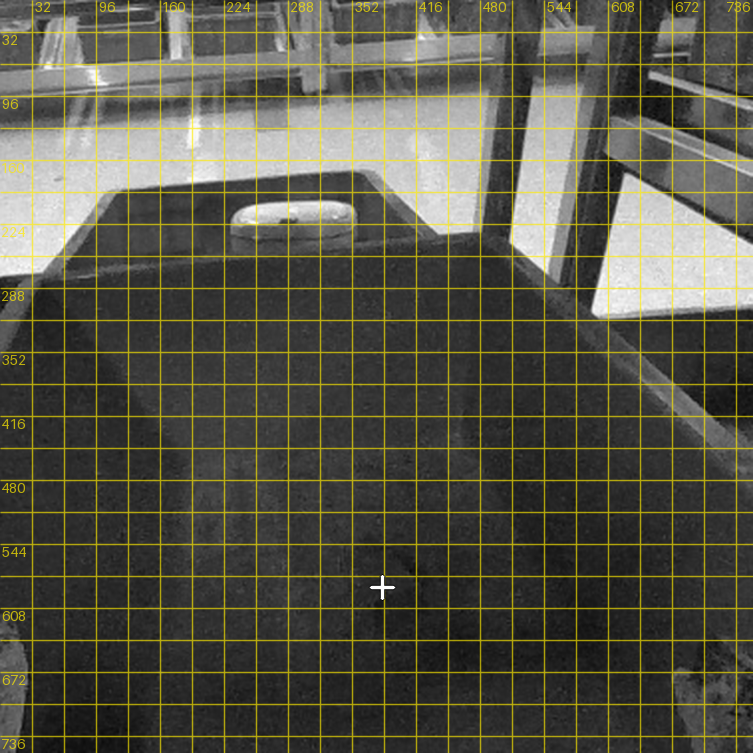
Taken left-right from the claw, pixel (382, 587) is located 5 centimeters right.
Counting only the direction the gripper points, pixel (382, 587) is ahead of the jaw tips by 30 centimeters.
